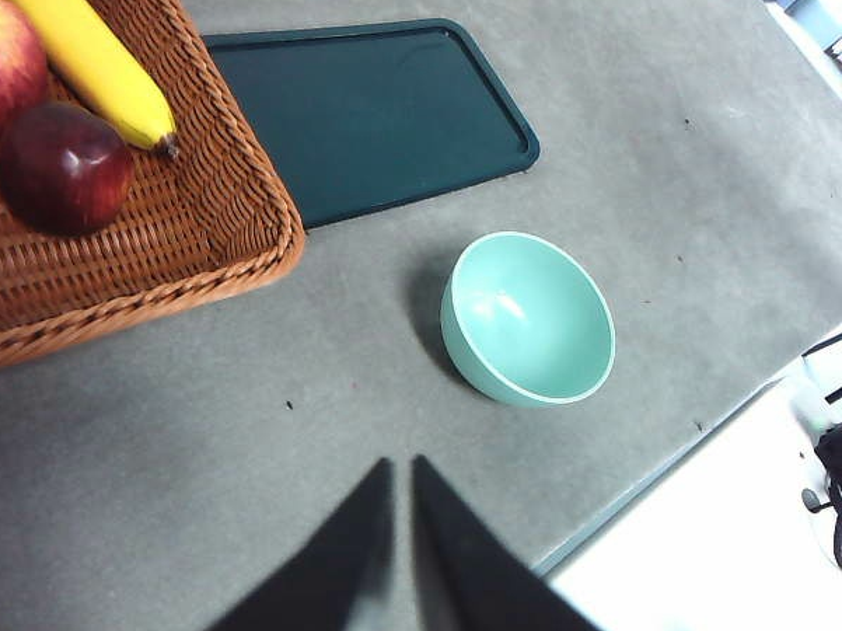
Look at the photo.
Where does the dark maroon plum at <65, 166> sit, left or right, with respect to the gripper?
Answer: left
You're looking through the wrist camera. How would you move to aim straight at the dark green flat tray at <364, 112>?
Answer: 1.2 inches left; 2.0 inches up
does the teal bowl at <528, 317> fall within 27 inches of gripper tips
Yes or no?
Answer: yes
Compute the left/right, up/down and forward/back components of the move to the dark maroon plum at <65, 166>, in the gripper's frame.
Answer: 6.4 inches left; 1.3 inches up; 8.1 inches forward
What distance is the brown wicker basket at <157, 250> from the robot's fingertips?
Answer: 11.5 inches
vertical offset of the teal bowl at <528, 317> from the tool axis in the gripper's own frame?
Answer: 3.4 inches down
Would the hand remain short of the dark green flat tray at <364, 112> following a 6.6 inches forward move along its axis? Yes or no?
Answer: yes
